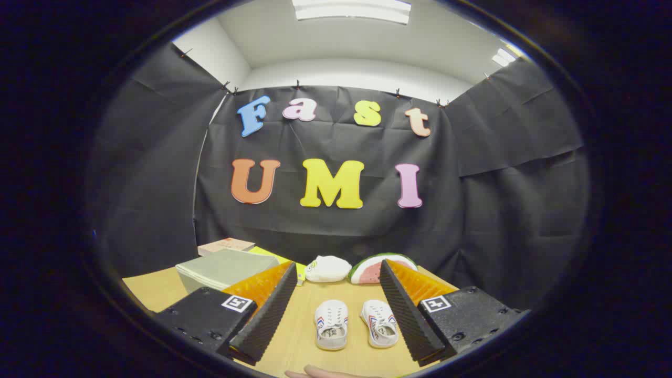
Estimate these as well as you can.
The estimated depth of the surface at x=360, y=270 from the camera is 57.4 centimetres.
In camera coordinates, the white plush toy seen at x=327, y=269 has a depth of 57.7 centimetres.
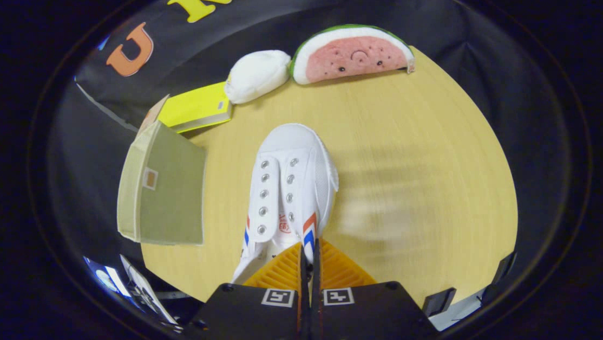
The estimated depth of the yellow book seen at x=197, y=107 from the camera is 40.4 centimetres.
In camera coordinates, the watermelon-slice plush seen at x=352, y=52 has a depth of 26.0 centimetres.
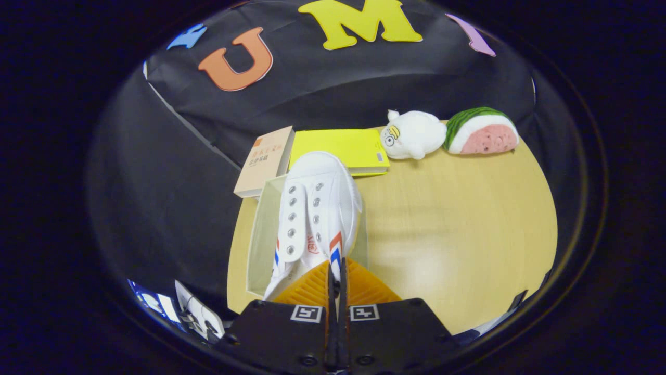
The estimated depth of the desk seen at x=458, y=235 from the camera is 30.0 centimetres.
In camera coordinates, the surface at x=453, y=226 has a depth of 31.4 centimetres.
